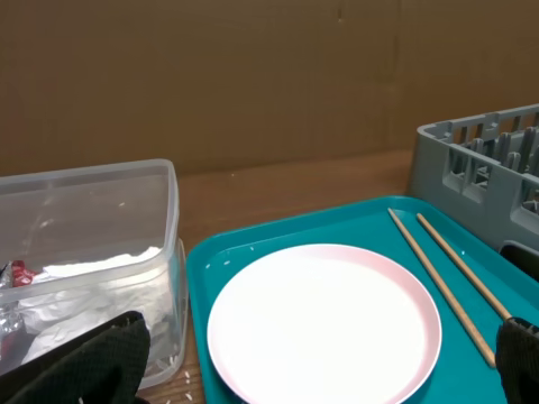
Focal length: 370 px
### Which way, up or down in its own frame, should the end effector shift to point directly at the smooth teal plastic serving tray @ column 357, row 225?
Down

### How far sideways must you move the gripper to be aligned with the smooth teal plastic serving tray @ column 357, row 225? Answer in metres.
Right 0.040 m

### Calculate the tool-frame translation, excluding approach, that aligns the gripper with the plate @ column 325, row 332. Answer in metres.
Right 0.001 m; down 0.157 m

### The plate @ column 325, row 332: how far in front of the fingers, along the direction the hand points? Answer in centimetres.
15.3 cm

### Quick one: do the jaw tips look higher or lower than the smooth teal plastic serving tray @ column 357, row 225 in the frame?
Lower

